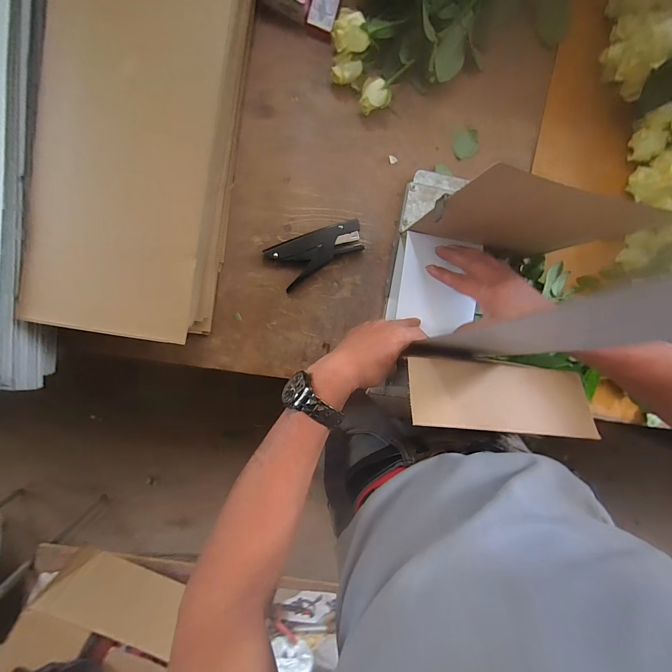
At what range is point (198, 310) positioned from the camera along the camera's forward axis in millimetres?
478

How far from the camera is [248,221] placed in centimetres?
50.3

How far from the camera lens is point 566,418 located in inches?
14.02

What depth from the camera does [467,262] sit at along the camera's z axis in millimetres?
418

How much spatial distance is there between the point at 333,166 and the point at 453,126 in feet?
0.685

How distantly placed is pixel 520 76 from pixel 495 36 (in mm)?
76

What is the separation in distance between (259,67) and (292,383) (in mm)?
484

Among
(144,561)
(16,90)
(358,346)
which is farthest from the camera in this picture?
(144,561)

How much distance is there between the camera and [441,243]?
1.513 feet

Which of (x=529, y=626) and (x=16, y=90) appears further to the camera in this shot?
(x=16, y=90)

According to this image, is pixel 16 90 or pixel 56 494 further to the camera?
pixel 56 494

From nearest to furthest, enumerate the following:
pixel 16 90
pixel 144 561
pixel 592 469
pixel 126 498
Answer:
pixel 16 90
pixel 144 561
pixel 126 498
pixel 592 469

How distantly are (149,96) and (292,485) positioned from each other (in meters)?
0.483

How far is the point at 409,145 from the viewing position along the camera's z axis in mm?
515

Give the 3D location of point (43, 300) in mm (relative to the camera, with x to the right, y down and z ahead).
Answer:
(-386, -47, 414)

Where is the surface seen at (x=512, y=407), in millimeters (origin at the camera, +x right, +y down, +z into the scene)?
(199, 80, 354)

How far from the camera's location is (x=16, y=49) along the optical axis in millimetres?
389

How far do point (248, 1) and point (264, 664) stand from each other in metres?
0.722

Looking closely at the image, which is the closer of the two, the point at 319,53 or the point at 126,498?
the point at 319,53

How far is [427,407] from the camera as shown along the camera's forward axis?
1.094 ft

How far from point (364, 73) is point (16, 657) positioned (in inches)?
55.35

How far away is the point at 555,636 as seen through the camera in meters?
0.166

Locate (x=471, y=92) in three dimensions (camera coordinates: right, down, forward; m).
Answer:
(0.221, -0.396, 0.512)
